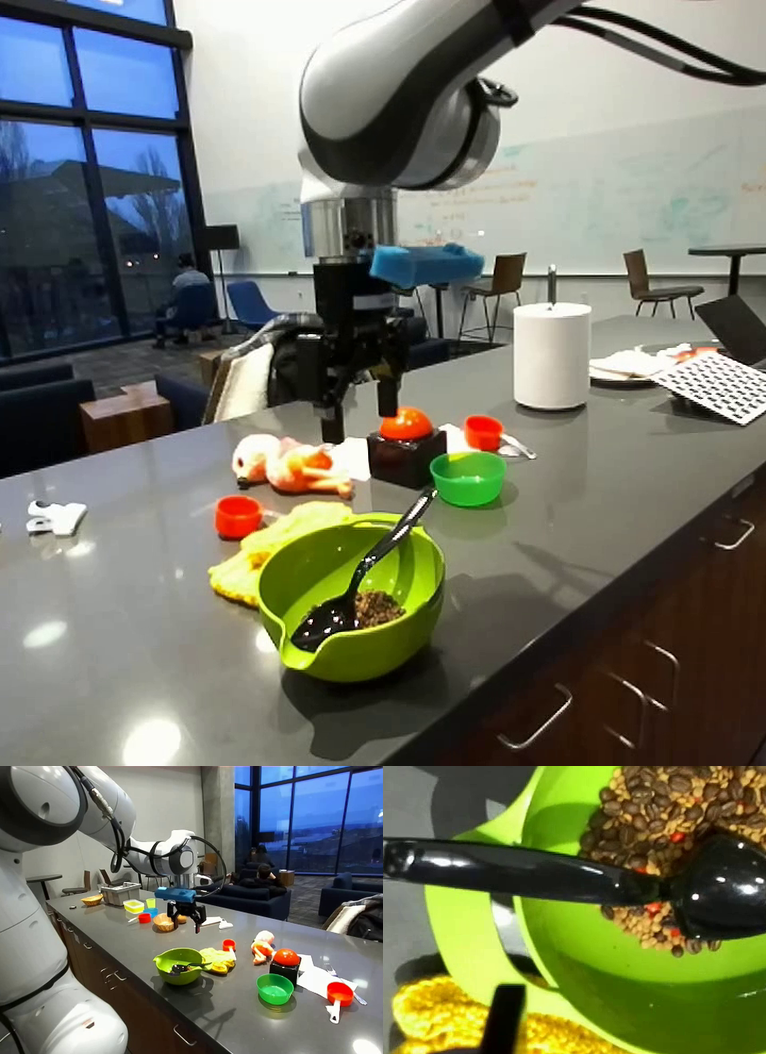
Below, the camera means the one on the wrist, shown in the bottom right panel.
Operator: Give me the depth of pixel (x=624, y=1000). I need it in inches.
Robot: Maybe 14.1 inches.
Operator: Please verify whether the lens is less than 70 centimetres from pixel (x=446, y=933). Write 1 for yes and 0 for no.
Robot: 1
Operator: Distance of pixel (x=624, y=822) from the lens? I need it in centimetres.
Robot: 36.3 centimetres or so.
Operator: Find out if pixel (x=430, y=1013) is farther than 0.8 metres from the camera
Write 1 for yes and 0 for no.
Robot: 0
